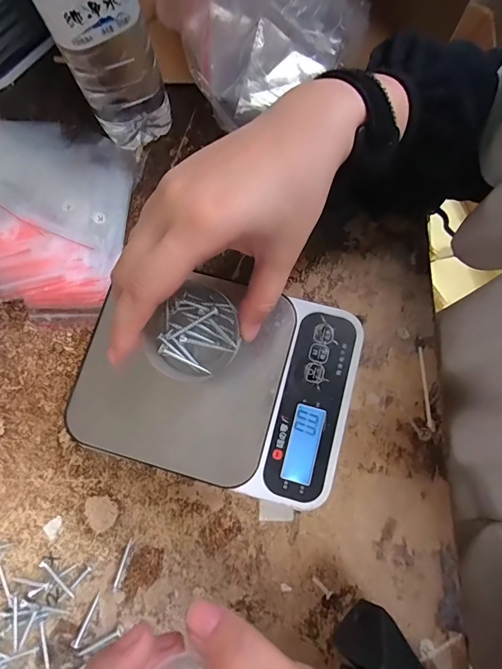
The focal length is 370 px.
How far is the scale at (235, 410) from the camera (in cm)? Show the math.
Edges: (90, 343), (347, 418)
Actual span ≈ 19.4 cm
Apparent span = √((347 - 90)² + (418 - 343)²) = 268 px
Depth = focal length · actual span / apparent span = 370 · 19.4 / 268 = 26.8 cm
